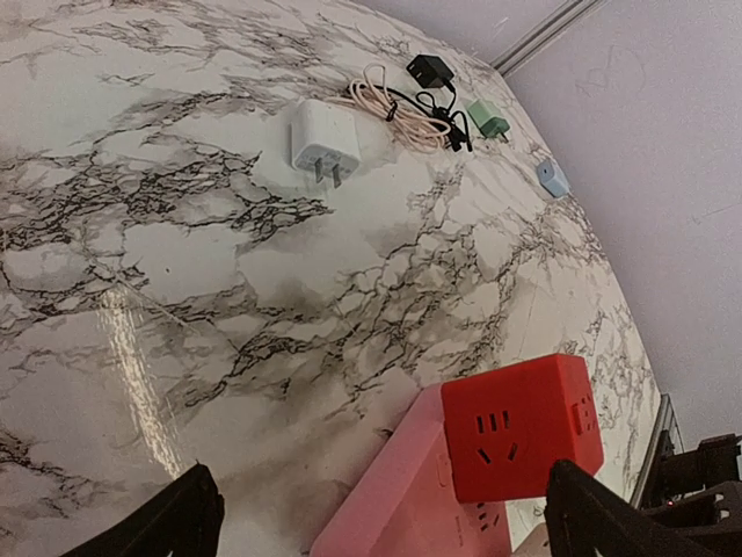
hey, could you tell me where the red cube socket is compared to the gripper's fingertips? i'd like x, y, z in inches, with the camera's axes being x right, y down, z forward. [2.2, 0.1, 2.3]
